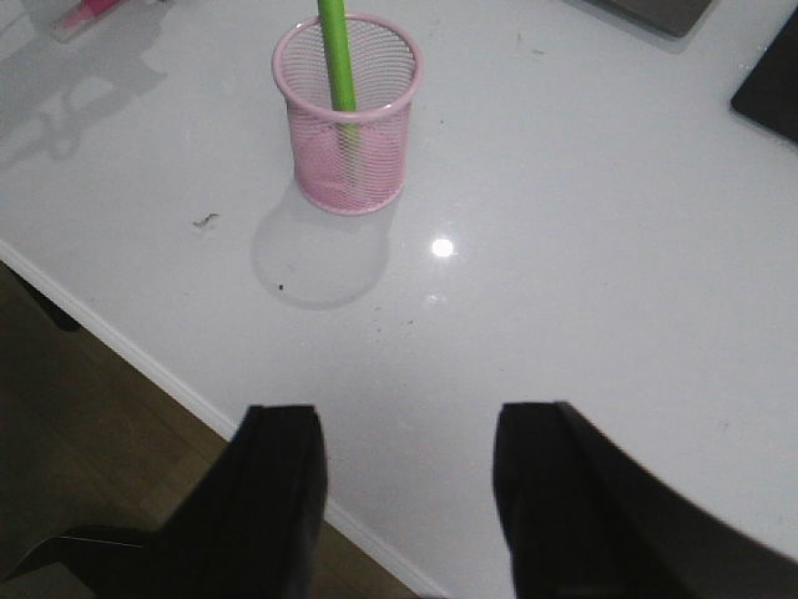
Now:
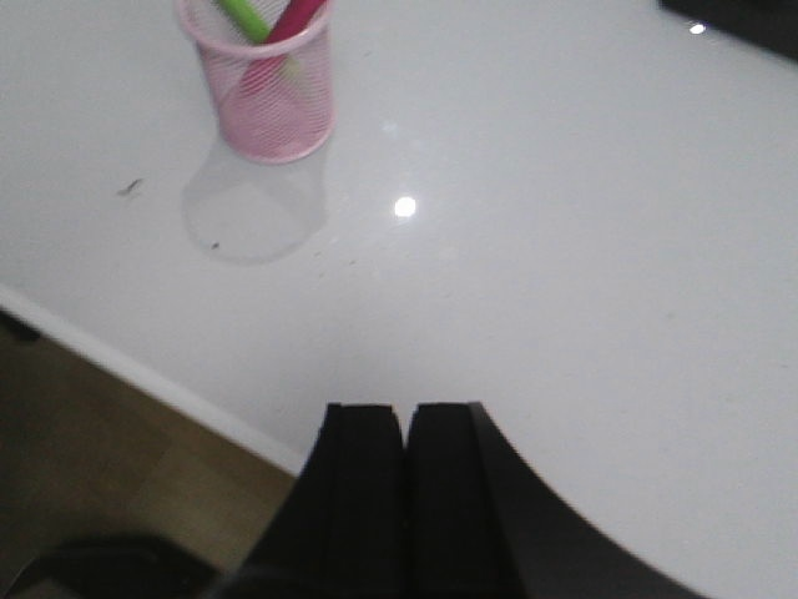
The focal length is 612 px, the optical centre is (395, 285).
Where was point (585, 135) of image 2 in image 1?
[645, 222]
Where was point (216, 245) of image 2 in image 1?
[281, 286]
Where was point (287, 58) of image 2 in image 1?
[369, 124]
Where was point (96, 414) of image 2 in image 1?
[123, 408]
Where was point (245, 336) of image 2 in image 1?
[295, 379]
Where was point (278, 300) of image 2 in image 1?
[331, 347]
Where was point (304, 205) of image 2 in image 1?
[366, 257]
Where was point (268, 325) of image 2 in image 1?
[319, 371]
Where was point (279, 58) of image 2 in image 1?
[363, 123]
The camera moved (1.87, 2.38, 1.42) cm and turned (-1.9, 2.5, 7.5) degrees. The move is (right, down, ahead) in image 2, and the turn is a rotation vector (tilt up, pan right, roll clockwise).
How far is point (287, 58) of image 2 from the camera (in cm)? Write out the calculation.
Same point in image 1: (369, 124)
Lens distortion: small
Without the rotation = (369, 124) rotated by (1.9, -2.5, -7.5) degrees = (319, 108)
Disparity in y = 108 - 58 = 50 px
Pixels from centre = 108 - 285 = -177 px
Depth = (focal length * move down - pixels from centre * move ahead) / disparity = (612 * 2.38 - (-177) * 1.42) / 50 = (1456.56 - (-251.34)) / 50 = 1707.9 / 50 = 34.2 cm
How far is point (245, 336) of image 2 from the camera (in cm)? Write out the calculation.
Same point in image 1: (295, 379)
Lens distortion: small
Without the rotation = (295, 379) rotated by (1.9, -2.5, -7.5) degrees = (280, 373)
Disparity in y = 373 - 336 = 37 px
Pixels from centre = 373 - 285 = 88 px
Depth = (focal length * move down - pixels from centre * move ahead) / disparity = (612 * 2.38 - 88 * 1.42) / 37 = (1456.56 - 124.96) / 37 = 1331.6 / 37 = 36.0 cm
